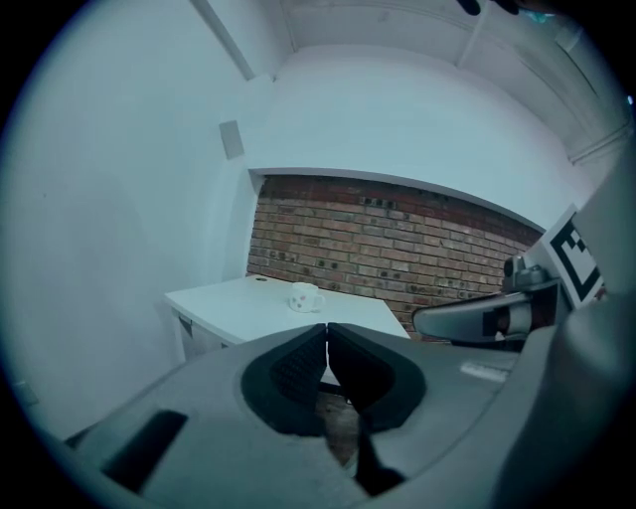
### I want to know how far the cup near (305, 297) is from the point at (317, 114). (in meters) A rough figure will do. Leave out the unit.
1.00

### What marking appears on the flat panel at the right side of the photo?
A black-and-white square fiducial pattern

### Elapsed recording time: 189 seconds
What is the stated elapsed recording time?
The stated elapsed recording time is 189 seconds.

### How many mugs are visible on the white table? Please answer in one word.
One

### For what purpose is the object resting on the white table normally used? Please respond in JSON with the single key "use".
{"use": "holding beverages for drinking"}

